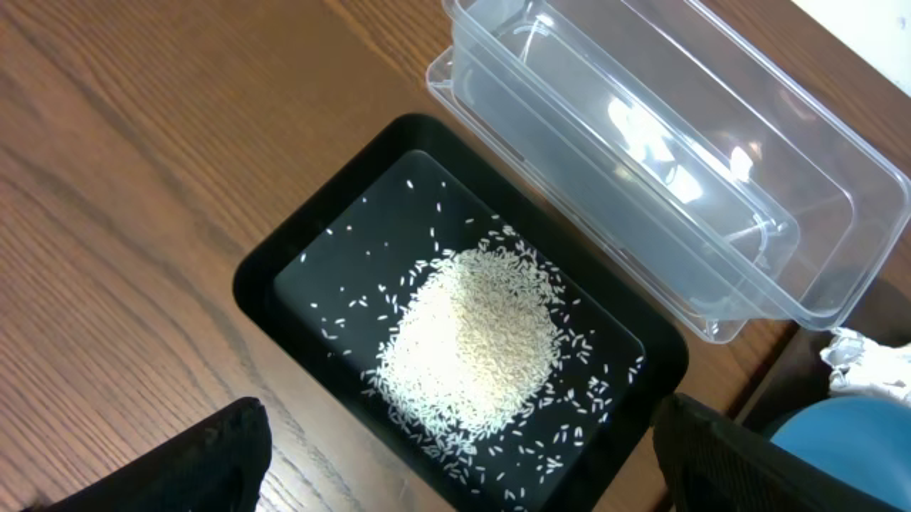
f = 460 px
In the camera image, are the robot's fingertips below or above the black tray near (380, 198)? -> below
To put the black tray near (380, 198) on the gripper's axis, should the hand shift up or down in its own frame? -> down
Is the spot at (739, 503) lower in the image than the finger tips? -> yes
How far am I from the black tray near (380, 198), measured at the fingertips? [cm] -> 28.0
